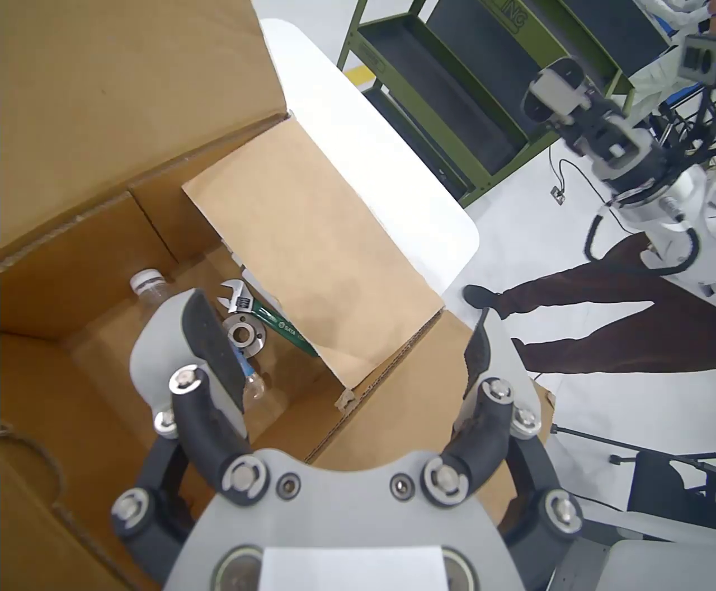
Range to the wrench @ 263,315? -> 323 mm
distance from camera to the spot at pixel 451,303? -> 1272 mm
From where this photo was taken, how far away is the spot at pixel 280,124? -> 245 mm
